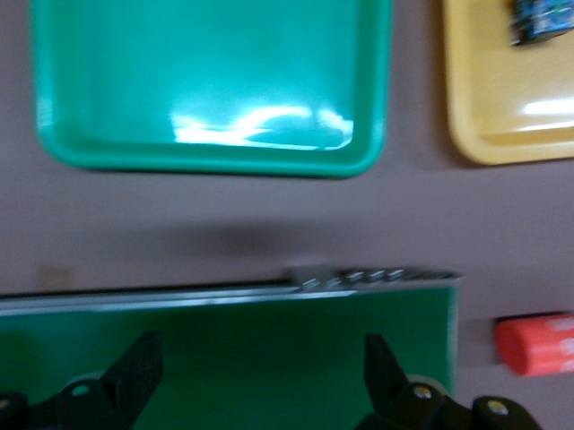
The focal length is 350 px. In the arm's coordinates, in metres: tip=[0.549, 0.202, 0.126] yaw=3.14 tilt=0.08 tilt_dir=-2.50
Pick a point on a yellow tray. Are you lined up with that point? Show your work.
Yellow tray: at (511, 93)
Going straight down, the gripper lands at: (265, 302)
Gap right in the picture ~ 0.214 m
Gap up in the picture ~ 0.154 m
Picture right, in the arm's axes = (cos(yaw), sin(yaw)) = (cos(3.14), sin(3.14)) = (-1.000, 0.002)
Picture up, in the arm's axes = (-sin(yaw), cos(yaw)) = (-0.002, -1.000)
Move = gap right * picture right + gap up * picture up = 0.214 * (-1.000, 0.002) + 0.154 * (-0.002, -1.000) = (-0.214, -0.154) m
Goal = tip + move = (0.549, 0.202) + (-0.214, -0.154) = (0.335, 0.048) m
Distance to move = sqrt((-0.214)**2 + (-0.154)**2) = 0.264 m
Lined up (within 0.02 m)? 0.264 >= 0.02, so no
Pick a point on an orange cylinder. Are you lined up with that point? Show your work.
Orange cylinder: at (534, 347)
Going straight down, the gripper lands at: (265, 302)
Gap right in the picture ~ 0.227 m
Gap up in the picture ~ -0.062 m
Picture right, in the arm's axes = (cos(yaw), sin(yaw)) = (cos(3.14), sin(3.14)) = (-1.000, 0.002)
Picture up, in the arm's axes = (-sin(yaw), cos(yaw)) = (-0.002, -1.000)
Move = gap right * picture right + gap up * picture up = 0.227 * (-1.000, 0.002) + (-0.062) * (-0.002, -1.000) = (-0.227, 0.062) m
Goal = tip + move = (0.549, 0.202) + (-0.227, 0.062) = (0.322, 0.264) m
Distance to move = sqrt((-0.227)**2 + 0.062**2) = 0.235 m
Lined up (within 0.02 m)? 0.235 >= 0.02, so no
